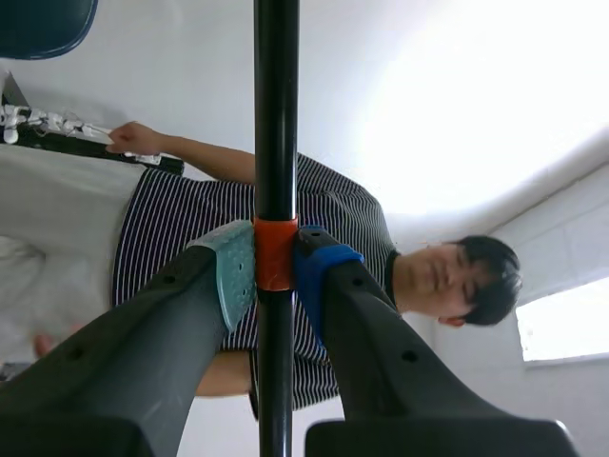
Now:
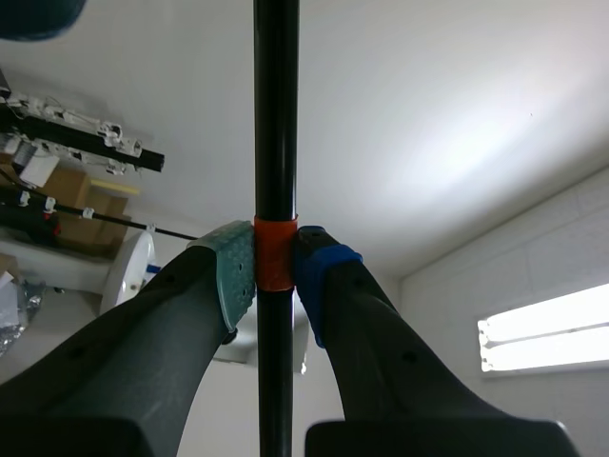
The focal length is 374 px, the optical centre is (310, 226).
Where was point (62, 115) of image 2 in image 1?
[81, 129]
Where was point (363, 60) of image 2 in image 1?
[381, 46]
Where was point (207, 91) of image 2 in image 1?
[223, 92]
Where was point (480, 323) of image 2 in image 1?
[518, 309]
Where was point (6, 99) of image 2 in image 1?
[27, 118]
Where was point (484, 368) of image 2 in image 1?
[525, 358]
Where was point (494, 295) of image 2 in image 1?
[531, 280]
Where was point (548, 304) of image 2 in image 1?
[593, 287]
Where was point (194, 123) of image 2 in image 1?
[211, 125]
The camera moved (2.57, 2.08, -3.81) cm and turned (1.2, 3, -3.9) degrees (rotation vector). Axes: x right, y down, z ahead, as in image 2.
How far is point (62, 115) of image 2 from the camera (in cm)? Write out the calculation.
In image 1: (81, 129)
Lens distortion: small
Without the rotation = (81, 129) rotated by (-1.2, -3, 3.9) degrees = (62, 118)
Disparity in y = 118 − 115 = 3 px, too small to triangulate
Estimated depth ≈ 147.6 cm
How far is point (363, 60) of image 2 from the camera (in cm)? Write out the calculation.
In image 1: (381, 46)
Lens distortion: small
Without the rotation = (381, 46) rotated by (-1.2, -3, 3.9) degrees = (372, 62)
Disparity in x = 372 − 363 = 9 px, too small to triangulate
Estimated depth ≈ 128.9 cm
